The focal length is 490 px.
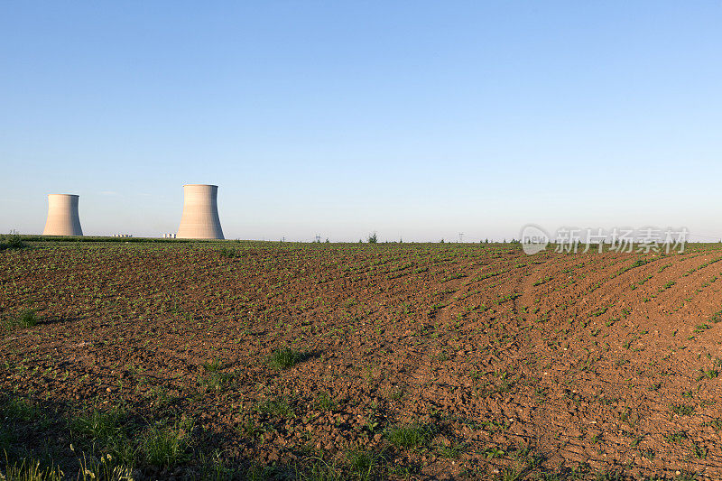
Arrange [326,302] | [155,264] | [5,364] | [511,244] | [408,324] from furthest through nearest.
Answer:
1. [511,244]
2. [155,264]
3. [326,302]
4. [408,324]
5. [5,364]

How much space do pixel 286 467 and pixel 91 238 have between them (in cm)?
3411

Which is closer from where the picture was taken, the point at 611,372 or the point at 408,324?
the point at 611,372

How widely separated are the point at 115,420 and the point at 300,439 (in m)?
1.95

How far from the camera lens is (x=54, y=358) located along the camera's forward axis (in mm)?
7004

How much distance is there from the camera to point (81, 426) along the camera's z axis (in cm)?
488

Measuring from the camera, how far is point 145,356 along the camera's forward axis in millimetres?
7086

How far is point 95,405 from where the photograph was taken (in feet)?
17.3

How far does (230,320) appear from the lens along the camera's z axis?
356 inches

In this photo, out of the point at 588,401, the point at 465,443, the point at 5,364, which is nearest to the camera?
the point at 465,443

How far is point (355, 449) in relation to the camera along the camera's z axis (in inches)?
179

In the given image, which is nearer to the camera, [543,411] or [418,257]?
[543,411]

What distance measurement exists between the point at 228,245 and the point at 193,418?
64.6 feet

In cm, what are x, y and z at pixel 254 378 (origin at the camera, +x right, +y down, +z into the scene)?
(-135, 176, 621)

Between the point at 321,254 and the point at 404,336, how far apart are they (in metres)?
10.3

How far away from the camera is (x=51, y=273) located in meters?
14.0

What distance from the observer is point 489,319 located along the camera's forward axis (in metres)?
8.75

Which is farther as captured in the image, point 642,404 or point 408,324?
point 408,324

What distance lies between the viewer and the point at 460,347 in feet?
24.1

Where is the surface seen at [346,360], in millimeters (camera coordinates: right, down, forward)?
(-208, 1680, 6816)

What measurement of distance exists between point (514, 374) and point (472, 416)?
1.39 meters

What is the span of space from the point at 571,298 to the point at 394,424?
20.2 ft

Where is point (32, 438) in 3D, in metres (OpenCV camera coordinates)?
(-3.26, 1.96, 4.82)
